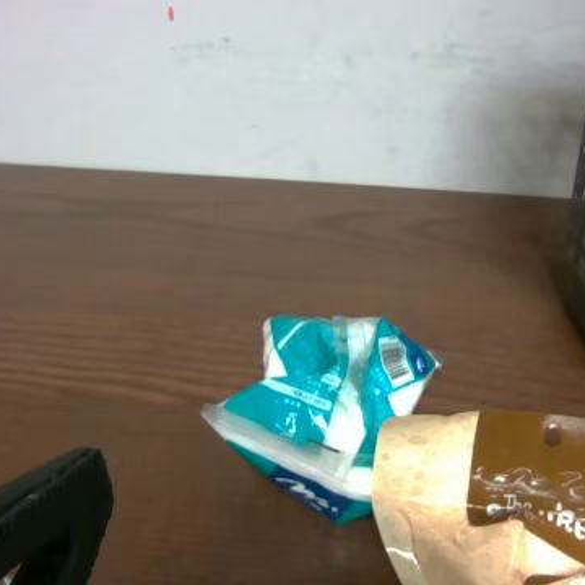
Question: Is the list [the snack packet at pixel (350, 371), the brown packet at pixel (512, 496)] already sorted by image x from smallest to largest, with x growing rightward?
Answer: yes

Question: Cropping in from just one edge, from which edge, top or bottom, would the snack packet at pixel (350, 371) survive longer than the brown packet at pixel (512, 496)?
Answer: bottom

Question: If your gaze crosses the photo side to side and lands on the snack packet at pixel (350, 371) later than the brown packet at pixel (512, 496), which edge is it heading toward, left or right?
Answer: left

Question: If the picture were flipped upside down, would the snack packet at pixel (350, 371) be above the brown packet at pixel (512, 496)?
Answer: no

